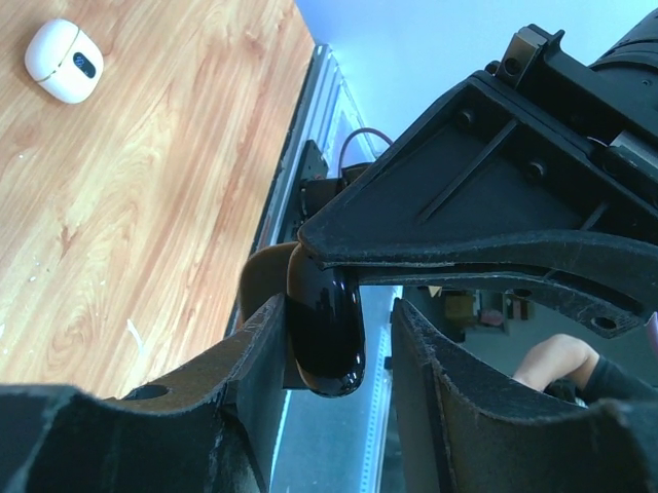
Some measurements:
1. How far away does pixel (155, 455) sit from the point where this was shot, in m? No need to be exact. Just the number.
0.05
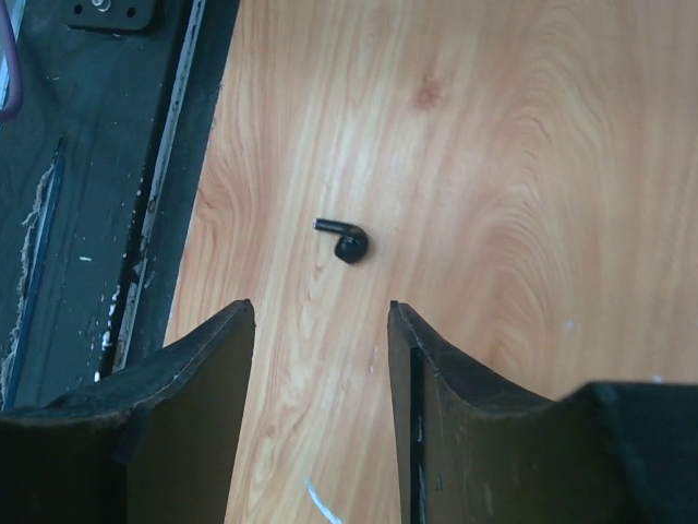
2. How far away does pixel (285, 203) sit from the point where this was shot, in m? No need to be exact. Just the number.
0.25
